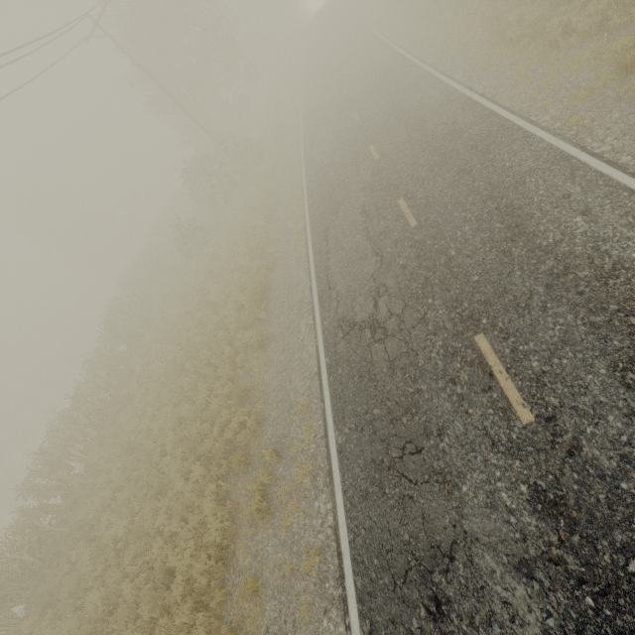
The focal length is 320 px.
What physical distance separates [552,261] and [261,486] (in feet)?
25.2

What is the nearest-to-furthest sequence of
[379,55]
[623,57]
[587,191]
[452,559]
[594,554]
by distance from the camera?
[594,554], [452,559], [587,191], [623,57], [379,55]

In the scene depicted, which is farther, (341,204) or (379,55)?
(379,55)

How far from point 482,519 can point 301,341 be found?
6290 mm

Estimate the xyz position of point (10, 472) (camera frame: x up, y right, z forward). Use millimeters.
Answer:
(-11187, -22124, 22875)

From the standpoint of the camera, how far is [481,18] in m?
13.5

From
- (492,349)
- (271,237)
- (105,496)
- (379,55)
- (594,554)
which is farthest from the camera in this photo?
(379,55)

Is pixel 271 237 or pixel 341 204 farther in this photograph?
pixel 271 237

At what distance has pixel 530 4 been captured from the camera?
40.2 feet

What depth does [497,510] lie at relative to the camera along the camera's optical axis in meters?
4.50

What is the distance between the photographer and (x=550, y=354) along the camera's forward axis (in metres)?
5.14

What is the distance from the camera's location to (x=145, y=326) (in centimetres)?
2008

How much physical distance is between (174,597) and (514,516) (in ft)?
25.2

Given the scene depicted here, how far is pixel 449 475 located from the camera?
5.10 meters

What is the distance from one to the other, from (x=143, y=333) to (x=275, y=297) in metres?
11.7

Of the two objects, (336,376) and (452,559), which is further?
(336,376)

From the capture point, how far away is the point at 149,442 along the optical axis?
38.8 feet

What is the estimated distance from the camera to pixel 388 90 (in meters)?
15.7

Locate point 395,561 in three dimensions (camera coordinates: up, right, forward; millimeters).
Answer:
(-3824, 1223, 4984)
